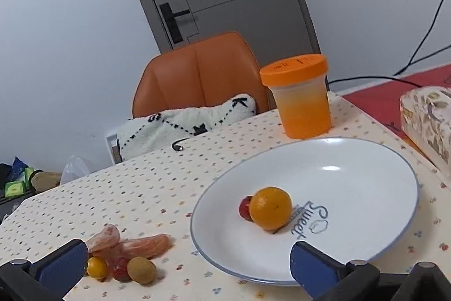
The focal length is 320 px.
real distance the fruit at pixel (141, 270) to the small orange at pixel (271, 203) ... 5 inches.
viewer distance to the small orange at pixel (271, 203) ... 11 inches.
